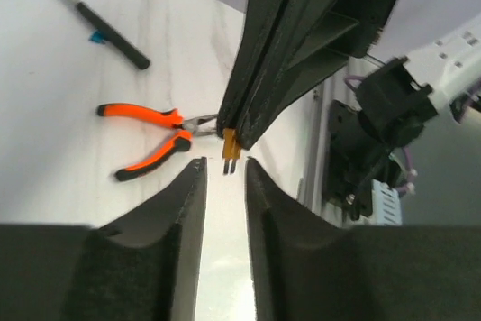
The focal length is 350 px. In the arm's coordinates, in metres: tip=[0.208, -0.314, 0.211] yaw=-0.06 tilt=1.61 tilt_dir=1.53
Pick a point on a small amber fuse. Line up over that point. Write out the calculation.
Small amber fuse: pixel (231, 150)
Where the gripper would land: (122, 296)
Error right in the picture ≈ 0.008 m
Error up in the picture ≈ 0.004 m
Picture right, in the arm's axes = (cos(yaw), sin(yaw)) = (cos(-0.06), sin(-0.06)) = (0.998, -0.060)
Picture up, in the arm's axes = (-sin(yaw), cos(yaw)) = (0.060, 0.998)
Move = error right * picture right + error up * picture up = 0.008 * (0.998, -0.060) + 0.004 * (0.060, 0.998) = (0.008, 0.004) m
New position = tip + move = (0.208, -0.314) + (0.008, 0.004) = (0.216, -0.310) m
Distance to move = sqrt(0.008^2 + 0.004^2) = 0.009 m
Lined up before the move (within 0.02 m)? 0.009 < 0.02, so yes
